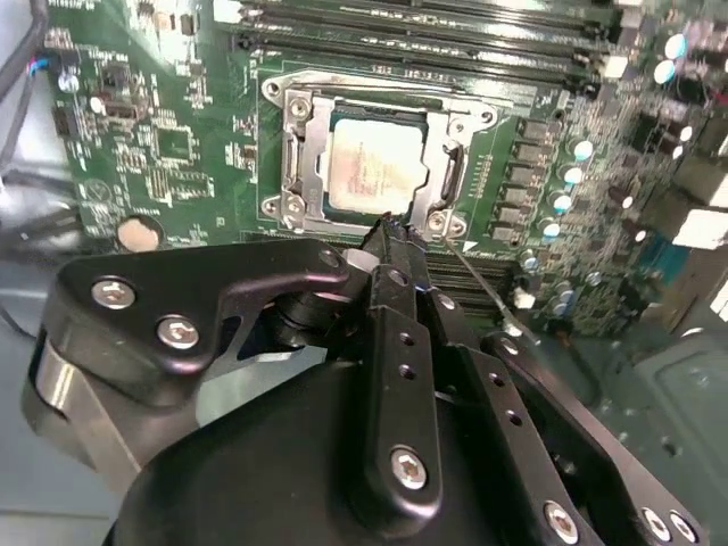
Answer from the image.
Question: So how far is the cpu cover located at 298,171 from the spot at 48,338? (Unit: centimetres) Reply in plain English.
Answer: Straight-line distance, the cpu cover located at 298,171 to the spot at 48,338: 15.2 centimetres.

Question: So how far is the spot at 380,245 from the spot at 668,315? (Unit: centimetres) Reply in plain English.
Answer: Straight-line distance, the spot at 380,245 to the spot at 668,315: 17.5 centimetres.

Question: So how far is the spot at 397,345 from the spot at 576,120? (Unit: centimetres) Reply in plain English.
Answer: Straight-line distance, the spot at 397,345 to the spot at 576,120: 16.5 centimetres.

